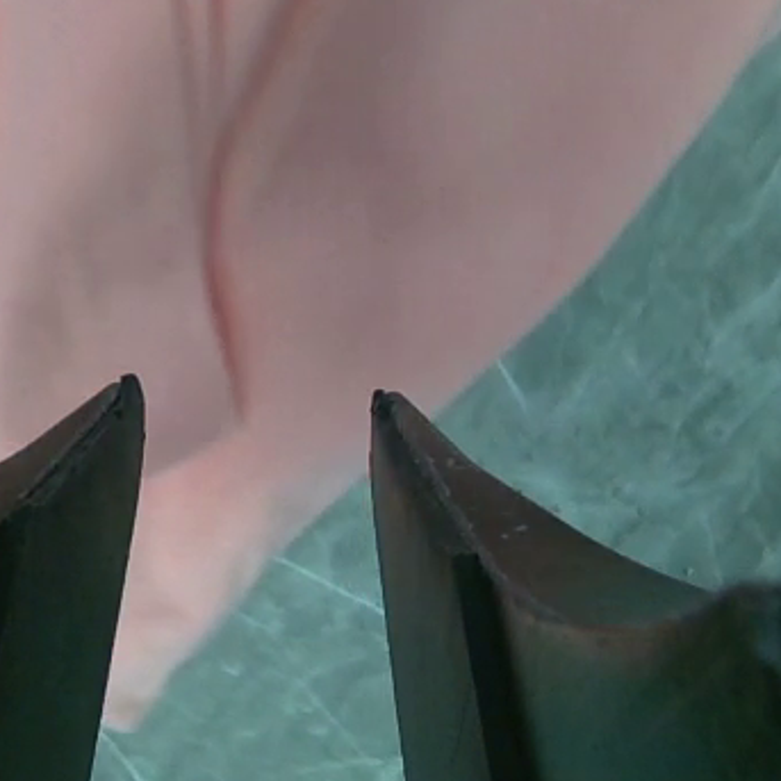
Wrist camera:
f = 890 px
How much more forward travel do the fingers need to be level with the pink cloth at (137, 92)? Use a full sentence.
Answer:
Along the tool axis, the pink cloth at (137, 92) sits beyond the tool tip by 7.1 cm.
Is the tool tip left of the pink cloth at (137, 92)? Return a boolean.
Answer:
False
